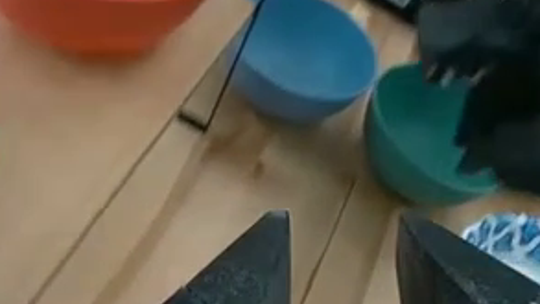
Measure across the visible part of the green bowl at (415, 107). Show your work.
True span ≈ 13.9 cm
Edge pixels: (401, 67), (443, 205)
Apparent span = √((443 − 401)² + (205 − 67)²) = 144 px
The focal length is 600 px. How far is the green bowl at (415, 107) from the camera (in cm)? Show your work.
Depth = focal length × true span / apparent span = 600 × 13.9 / 144 = 57.9 cm
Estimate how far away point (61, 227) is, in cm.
26.6
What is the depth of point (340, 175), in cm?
55.1
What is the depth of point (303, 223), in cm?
50.2
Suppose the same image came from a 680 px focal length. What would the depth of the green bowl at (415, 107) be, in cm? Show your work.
Depth = focal length × true span / apparent span = 680 × 13.9 / 144 = 65.6 cm
